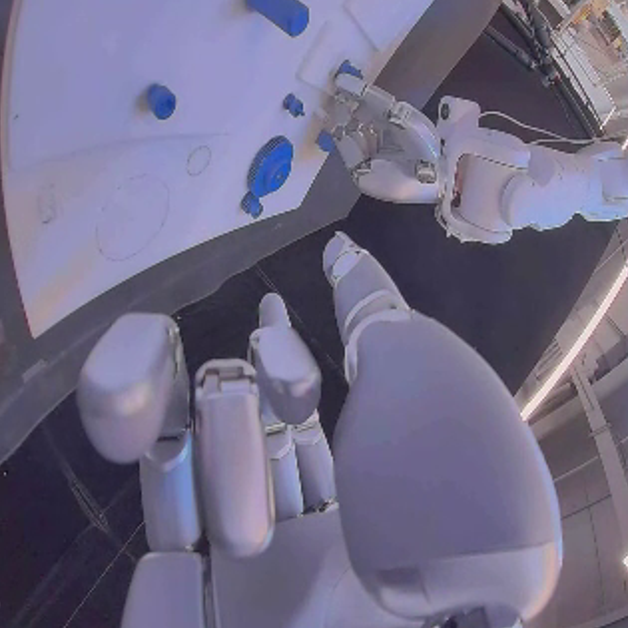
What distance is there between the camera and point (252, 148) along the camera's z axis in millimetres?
247

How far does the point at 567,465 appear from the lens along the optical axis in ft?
4.991

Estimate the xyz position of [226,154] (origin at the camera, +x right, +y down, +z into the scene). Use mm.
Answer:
(-80, -114, 222)

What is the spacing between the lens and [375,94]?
0.778ft

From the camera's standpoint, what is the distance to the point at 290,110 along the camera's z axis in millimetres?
234

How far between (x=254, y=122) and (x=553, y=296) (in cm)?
133.2

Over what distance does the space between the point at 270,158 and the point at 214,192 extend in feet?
0.207

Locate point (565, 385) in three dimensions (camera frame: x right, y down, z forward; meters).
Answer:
(2.331, 0.483, 1.761)

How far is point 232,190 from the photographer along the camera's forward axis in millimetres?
268

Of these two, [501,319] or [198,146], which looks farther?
[501,319]

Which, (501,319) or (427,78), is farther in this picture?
(501,319)

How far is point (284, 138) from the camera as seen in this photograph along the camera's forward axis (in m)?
0.271

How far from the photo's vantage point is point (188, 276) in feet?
1.022

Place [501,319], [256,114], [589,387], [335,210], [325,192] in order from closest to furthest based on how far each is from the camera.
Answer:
1. [256,114]
2. [325,192]
3. [335,210]
4. [501,319]
5. [589,387]

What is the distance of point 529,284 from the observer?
0.923m

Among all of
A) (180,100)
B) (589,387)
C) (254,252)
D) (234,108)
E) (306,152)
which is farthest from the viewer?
(589,387)

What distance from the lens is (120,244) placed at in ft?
0.587

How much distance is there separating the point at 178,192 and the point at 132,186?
4.8cm

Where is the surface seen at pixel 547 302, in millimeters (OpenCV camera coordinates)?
(1044, -73, 925)

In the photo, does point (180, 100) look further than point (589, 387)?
No

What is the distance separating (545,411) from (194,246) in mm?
2940

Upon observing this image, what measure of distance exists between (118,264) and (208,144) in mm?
104

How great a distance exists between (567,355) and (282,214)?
231.1cm
